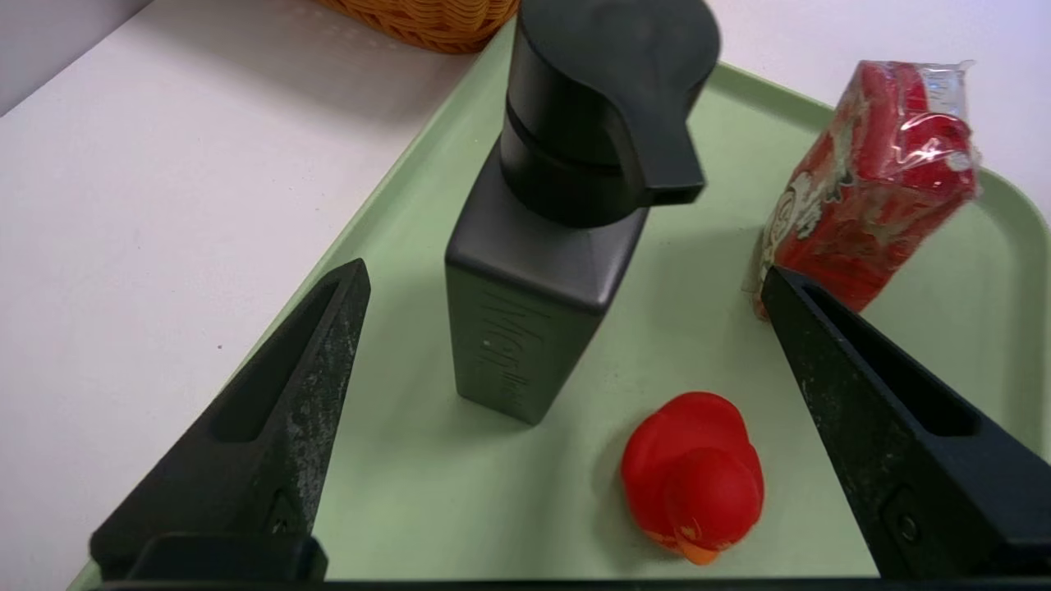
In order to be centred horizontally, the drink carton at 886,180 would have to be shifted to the left.
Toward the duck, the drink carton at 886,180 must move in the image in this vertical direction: down.
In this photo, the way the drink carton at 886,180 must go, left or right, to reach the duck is left.
